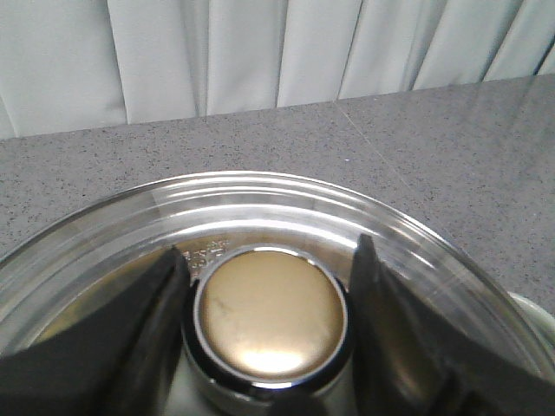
Say the depth of point 301,393. Roughly is fine. Tell me briefly.
Answer: From the viewpoint of this photo, point 301,393 is 9 cm away.
Find the real distance, not the image one, between point 301,393 and point 249,47. Roughly is fine. Tell me briefly.
Answer: Straight-line distance, point 301,393 to point 249,47: 46 cm.
i need the depth for point 99,181
Roughly is fine. Tell me briefly.
Answer: The camera sees point 99,181 at a depth of 43 cm.
Which one is closer up, point 130,83 or point 279,228? Tell me briefly.
Answer: Comparing point 130,83 with point 279,228, the nearer to the camera is point 279,228.
So how far away from us is point 249,47 in this picture? Roughly is fine. Tell me briefly.
Answer: The range from the camera to point 249,47 is 50 cm.
